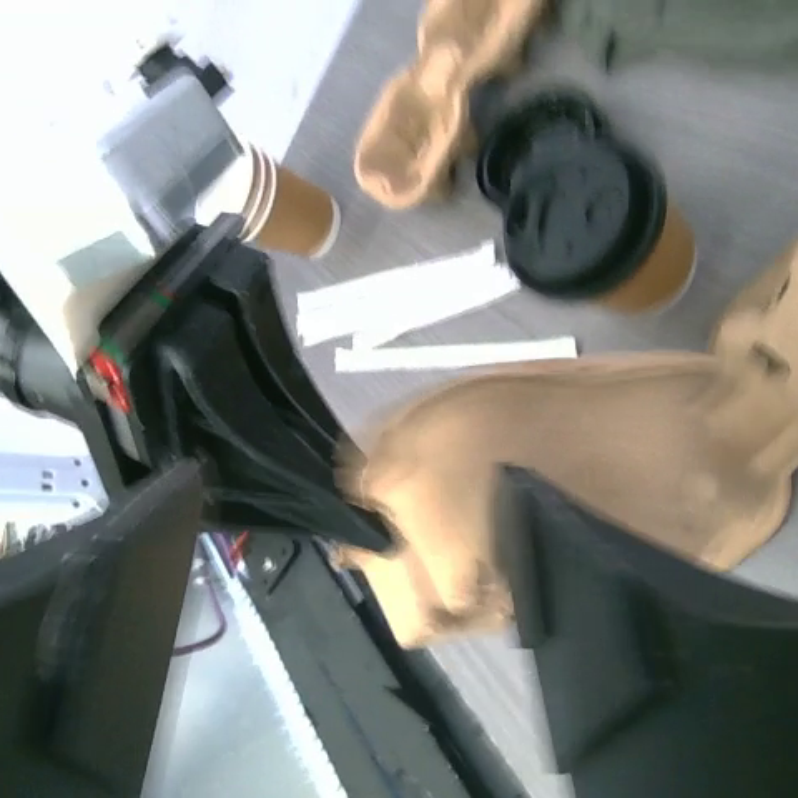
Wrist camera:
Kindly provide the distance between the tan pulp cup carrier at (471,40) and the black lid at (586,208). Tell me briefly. roughly 0.232 m
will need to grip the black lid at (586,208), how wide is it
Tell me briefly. 0.081 m, roughly.
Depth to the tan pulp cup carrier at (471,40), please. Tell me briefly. The tan pulp cup carrier at (471,40) sits about 0.482 m away.
